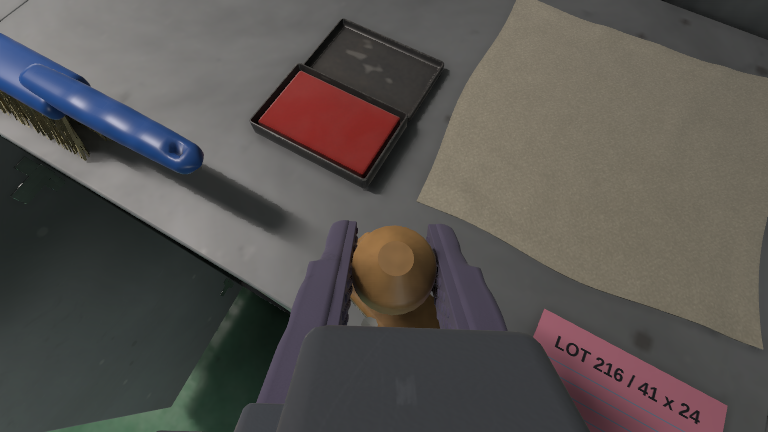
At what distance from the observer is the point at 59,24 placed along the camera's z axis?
35.6 cm

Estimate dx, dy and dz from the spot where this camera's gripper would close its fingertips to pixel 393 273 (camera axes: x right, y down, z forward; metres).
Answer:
(0.000, 0.008, -0.046)

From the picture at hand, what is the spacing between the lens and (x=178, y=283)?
2.566 ft

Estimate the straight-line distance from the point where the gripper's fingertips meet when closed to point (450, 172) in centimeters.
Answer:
15.3

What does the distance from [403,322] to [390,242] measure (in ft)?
0.21

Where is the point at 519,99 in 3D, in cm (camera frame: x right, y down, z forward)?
(12.1, -10.4, 33.6)

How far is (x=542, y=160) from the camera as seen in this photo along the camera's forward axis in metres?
0.31

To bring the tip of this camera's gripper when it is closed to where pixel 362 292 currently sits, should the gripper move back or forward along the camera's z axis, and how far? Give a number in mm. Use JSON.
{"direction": "back", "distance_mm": 40}

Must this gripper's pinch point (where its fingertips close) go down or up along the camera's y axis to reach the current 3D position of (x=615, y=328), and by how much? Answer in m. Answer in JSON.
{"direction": "down", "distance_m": 0.069}

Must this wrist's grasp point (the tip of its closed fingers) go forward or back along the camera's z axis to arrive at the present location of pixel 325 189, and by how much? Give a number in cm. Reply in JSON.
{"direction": "forward", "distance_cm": 13.0}

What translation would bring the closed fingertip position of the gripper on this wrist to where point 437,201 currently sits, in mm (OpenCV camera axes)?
(39, -22, 127)

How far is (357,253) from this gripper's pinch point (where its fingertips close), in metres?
0.04

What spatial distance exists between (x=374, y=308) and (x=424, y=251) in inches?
1.08

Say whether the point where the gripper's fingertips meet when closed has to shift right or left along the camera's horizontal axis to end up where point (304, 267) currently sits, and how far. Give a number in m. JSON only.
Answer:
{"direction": "left", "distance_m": 0.062}

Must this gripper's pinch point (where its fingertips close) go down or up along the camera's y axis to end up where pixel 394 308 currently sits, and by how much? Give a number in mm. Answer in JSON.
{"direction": "down", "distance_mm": 21}

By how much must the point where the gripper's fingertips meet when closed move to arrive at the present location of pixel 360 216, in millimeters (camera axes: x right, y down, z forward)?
(-22, -10, 122)

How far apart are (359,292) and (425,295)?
0.02 m

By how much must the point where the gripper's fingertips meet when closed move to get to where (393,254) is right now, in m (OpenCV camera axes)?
(0.000, 0.002, -0.044)

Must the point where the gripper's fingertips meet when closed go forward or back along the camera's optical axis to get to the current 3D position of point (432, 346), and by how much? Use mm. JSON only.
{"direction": "back", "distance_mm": 122}

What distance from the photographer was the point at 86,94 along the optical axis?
0.24m
